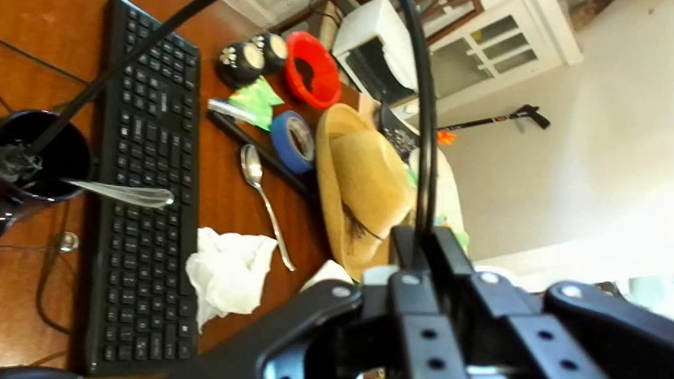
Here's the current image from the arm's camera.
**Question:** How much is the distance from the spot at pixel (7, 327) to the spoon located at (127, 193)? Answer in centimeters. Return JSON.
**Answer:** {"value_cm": 16.7}

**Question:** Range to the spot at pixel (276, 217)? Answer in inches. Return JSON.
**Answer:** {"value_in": 31.1}

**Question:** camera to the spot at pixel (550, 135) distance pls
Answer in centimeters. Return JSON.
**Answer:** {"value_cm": 251.1}

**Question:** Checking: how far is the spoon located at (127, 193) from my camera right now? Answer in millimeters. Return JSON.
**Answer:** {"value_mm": 526}

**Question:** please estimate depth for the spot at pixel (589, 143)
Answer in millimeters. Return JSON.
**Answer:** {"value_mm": 2340}

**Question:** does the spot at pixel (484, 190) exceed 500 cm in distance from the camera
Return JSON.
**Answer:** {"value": false}

